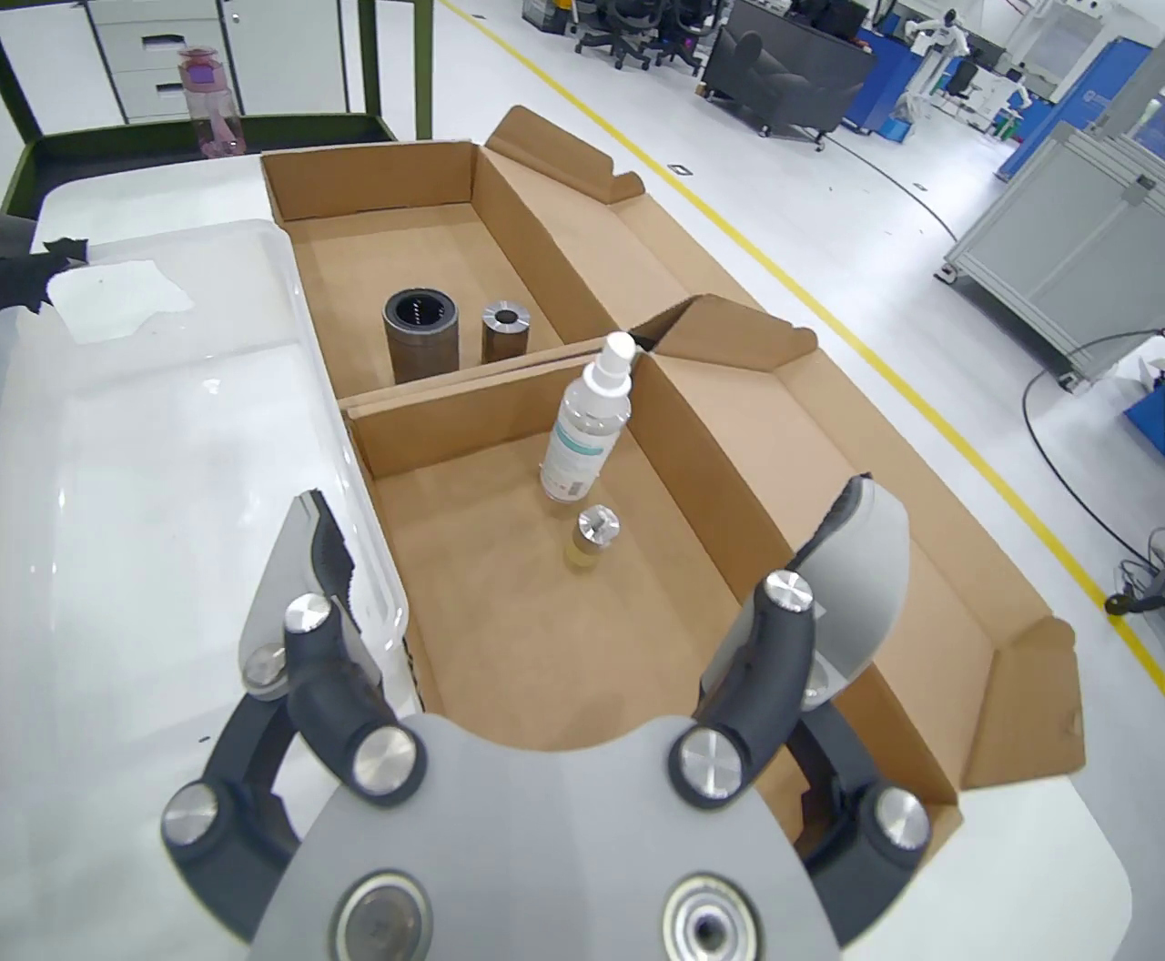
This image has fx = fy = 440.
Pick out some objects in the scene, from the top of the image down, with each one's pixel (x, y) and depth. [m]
- black office chair: [964, 74], 4.765 m
- pink water bottle: [213, 110], 0.660 m
- open cardboard box: [536, 217], 0.402 m
- small metal cylinder: [505, 323], 0.359 m
- small metal cylinder: [420, 325], 0.328 m
- clear plastic bottle: [594, 409], 0.241 m
- open cardboard box: [742, 435], 0.321 m
- small metal cylinder: [595, 528], 0.267 m

